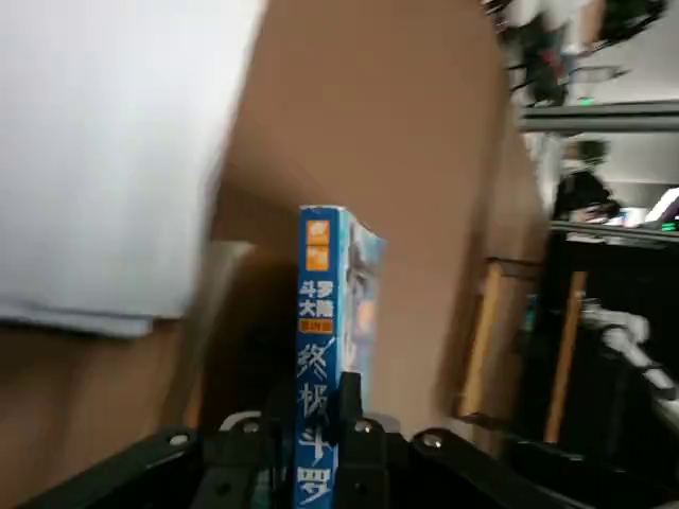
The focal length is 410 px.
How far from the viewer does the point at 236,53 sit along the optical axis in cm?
21.0

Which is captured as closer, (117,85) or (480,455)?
(480,455)

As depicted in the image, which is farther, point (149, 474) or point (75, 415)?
point (75, 415)

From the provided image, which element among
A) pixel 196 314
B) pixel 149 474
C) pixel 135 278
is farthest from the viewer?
pixel 196 314

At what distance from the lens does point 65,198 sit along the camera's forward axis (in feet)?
0.495

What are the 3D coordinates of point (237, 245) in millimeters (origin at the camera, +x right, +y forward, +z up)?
(-58, 228, 8)

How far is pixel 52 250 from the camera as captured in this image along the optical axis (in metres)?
0.149

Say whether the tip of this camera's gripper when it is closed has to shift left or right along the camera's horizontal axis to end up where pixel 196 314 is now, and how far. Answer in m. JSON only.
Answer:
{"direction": "left", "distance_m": 0.064}

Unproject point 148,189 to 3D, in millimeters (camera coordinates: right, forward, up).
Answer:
(-84, 178, 31)

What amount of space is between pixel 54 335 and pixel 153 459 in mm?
90

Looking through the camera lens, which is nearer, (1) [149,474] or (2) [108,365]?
(1) [149,474]

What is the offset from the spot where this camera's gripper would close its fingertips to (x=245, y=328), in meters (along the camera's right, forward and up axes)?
(-0.046, 0.077, 0.012)

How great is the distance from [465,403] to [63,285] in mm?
766

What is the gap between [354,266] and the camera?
17.0cm

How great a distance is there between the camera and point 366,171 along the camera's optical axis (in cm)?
35.2

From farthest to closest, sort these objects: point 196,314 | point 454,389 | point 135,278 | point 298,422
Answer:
1. point 454,389
2. point 196,314
3. point 135,278
4. point 298,422

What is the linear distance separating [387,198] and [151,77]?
256 millimetres

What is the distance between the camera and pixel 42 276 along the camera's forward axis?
0.147 meters

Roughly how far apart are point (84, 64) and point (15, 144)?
39 millimetres

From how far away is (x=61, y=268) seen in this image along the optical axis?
0.152 meters

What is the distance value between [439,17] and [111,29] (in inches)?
15.55

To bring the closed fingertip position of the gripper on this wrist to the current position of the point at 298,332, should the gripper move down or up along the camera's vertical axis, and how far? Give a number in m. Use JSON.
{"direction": "up", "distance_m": 0.026}

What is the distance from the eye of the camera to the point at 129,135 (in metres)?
0.168

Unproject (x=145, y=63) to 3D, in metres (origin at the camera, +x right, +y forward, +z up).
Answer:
(-0.081, 0.170, 0.082)

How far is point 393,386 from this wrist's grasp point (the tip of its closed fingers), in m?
0.346

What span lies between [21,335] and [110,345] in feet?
0.111

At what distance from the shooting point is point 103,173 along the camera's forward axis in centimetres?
16.1
